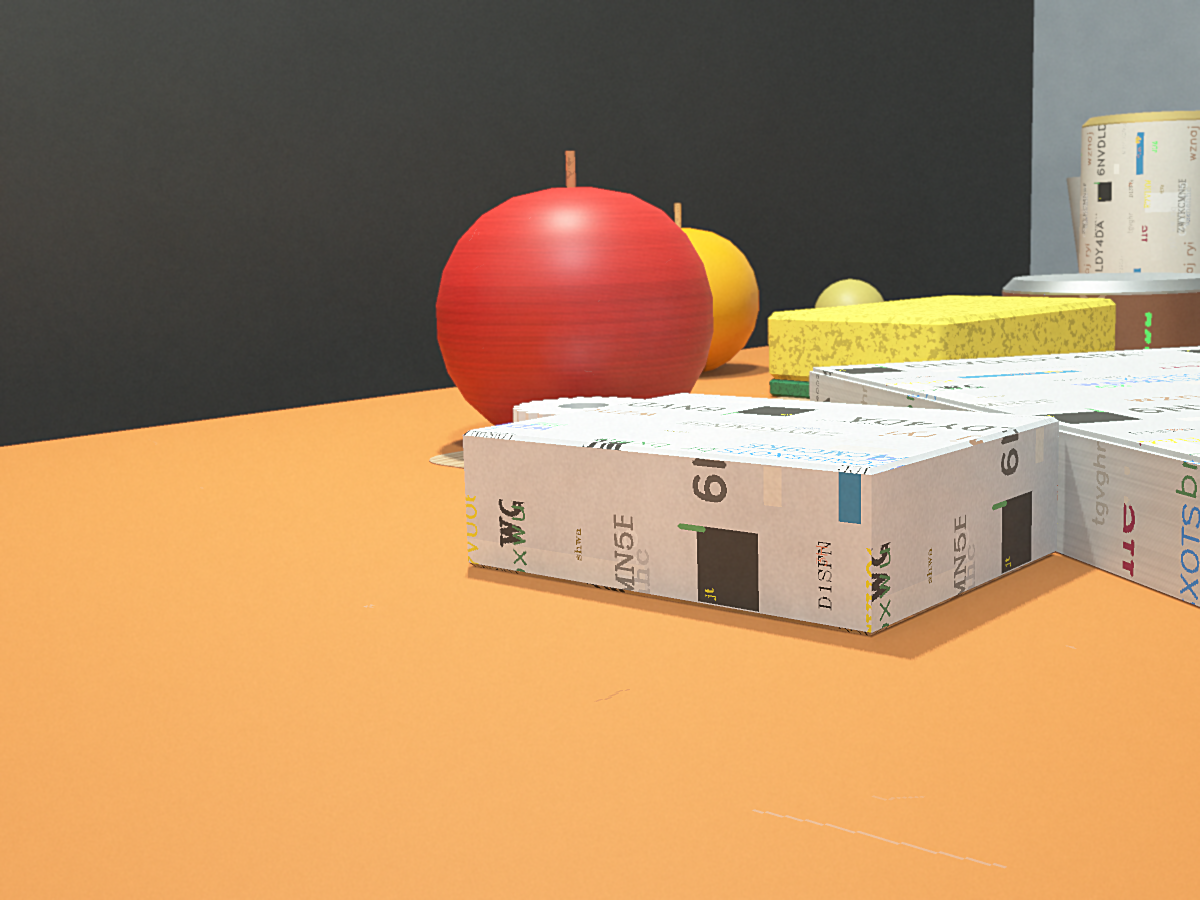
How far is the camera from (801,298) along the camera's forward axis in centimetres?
104.6

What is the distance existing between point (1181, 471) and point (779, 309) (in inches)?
31.44

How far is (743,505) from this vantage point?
236mm

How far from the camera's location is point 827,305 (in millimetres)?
682

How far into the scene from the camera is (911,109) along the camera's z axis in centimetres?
112.8

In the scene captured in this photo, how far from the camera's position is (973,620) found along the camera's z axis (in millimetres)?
232

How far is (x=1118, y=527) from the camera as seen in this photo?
0.26m

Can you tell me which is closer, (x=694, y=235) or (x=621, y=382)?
(x=621, y=382)

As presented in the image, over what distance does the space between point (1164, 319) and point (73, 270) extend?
45.3 cm

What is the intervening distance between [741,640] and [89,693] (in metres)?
0.09

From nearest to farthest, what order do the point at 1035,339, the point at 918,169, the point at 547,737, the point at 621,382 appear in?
the point at 547,737, the point at 621,382, the point at 1035,339, the point at 918,169

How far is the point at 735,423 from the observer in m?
0.27

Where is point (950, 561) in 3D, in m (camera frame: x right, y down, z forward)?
(0.057, 0.018, 0.241)

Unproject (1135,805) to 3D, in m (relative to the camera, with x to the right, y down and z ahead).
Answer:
(0.057, 0.038, 0.158)

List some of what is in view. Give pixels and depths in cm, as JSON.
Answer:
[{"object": "can", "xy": [1140, 193], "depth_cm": 76.4}]

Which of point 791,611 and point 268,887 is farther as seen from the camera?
point 791,611

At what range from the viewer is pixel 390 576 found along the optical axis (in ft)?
0.89

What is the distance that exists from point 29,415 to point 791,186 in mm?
564
